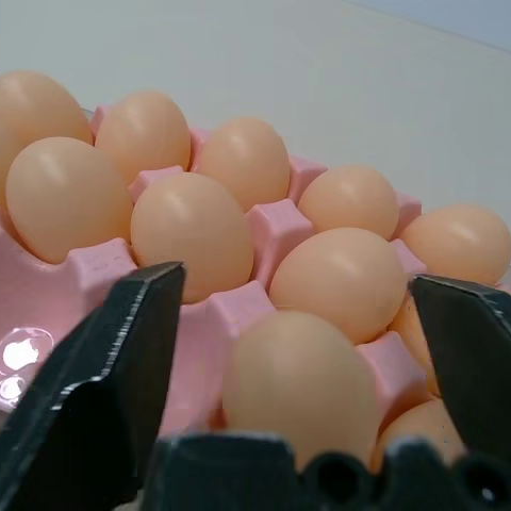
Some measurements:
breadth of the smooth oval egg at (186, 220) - 4 cm
